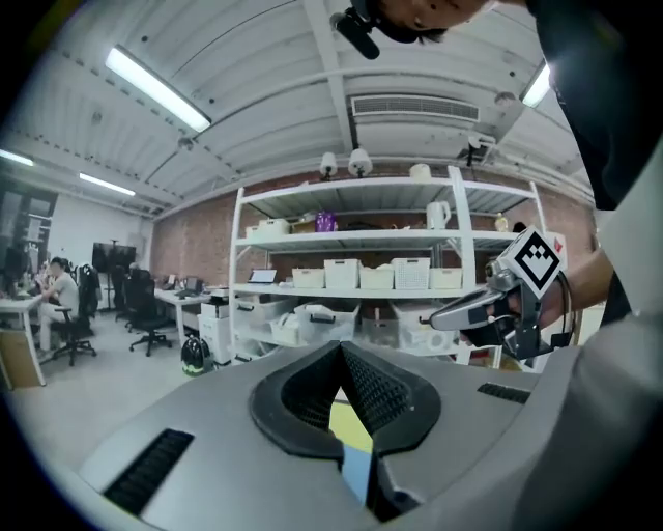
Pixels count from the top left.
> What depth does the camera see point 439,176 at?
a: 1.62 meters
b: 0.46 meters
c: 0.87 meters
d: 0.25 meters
a
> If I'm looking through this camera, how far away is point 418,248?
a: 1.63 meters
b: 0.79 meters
a
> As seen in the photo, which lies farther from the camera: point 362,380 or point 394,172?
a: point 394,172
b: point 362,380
a
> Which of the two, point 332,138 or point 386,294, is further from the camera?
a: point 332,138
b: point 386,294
a
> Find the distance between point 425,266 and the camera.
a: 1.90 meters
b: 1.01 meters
b
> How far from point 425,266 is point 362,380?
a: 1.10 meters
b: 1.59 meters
a
